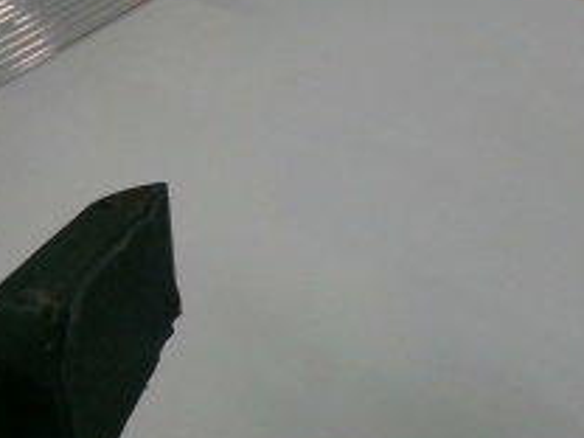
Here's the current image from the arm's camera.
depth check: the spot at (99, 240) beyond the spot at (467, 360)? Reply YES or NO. NO
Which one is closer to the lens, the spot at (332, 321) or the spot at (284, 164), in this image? the spot at (332, 321)
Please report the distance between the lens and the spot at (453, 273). 0.219 m
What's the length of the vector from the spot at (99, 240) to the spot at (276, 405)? 0.127 m
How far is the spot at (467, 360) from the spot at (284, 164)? 0.116 m
